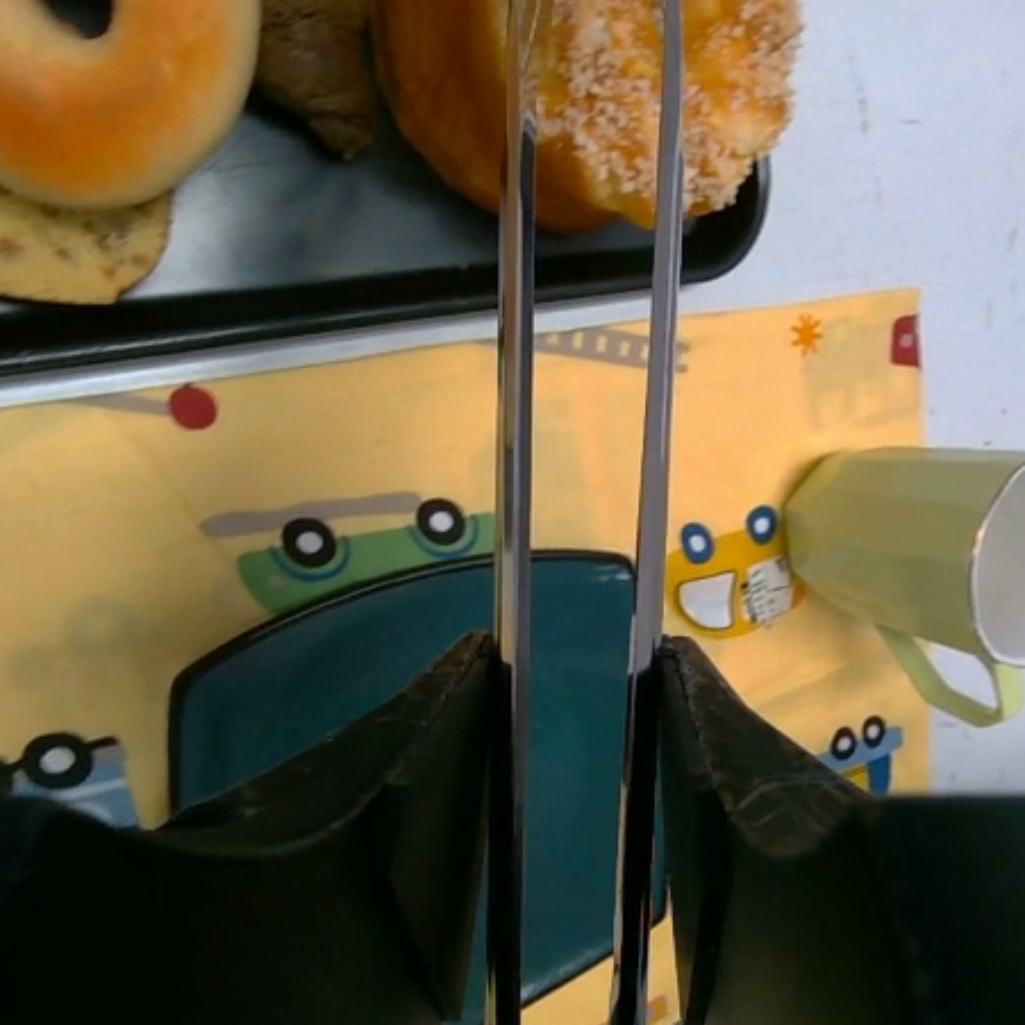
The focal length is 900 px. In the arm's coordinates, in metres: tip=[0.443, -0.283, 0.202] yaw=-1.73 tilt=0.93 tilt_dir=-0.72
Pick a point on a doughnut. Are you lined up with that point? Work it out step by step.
Doughnut: at (73, 119)
Going straight down, the gripper lands at: (286, 546)
Error right in the picture ≈ -0.058 m
Error up in the picture ≈ 0.105 m
Picture right, in the arm's axes = (cos(yaw), sin(yaw)) = (cos(-1.73), sin(-1.73)) = (-0.159, -0.987)
Picture up, in the arm's axes = (-sin(yaw), cos(yaw)) = (0.987, -0.159)
Move = error right · picture right + error up · picture up = -0.058 · (-0.159, -0.987) + 0.105 · (0.987, -0.159) = (0.113, 0.041) m
New position = tip + move = (0.443, -0.283) + (0.113, 0.041) = (0.556, -0.242) m
Length of the move = √(0.113² + 0.041²) = 0.120 m
Lined up (within 0.02 m)? 0.120 ≥ 0.02, so no
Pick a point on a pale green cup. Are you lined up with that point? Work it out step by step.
Pale green cup: at (953, 546)
Going straight down, the gripper lands at: (286, 546)
Error right in the picture ≈ 0.206 m
Error up in the picture ≈ -0.004 m
Picture right, in the arm's axes = (cos(yaw), sin(yaw)) = (cos(-1.73), sin(-1.73)) = (-0.159, -0.987)
Picture up, in the arm's axes = (-sin(yaw), cos(yaw)) = (0.987, -0.159)
Move = error right · picture right + error up · picture up = 0.206 · (-0.159, -0.987) + (-0.004) · (0.987, -0.159) = (-0.037, -0.203) m
New position = tip + move = (0.443, -0.283) + (-0.037, -0.203) = (0.406, -0.486) m
Length of the move = √((-0.037)² + (-0.203)²) = 0.206 m
Lined up (within 0.02 m)? 0.206 ≥ 0.02, so no
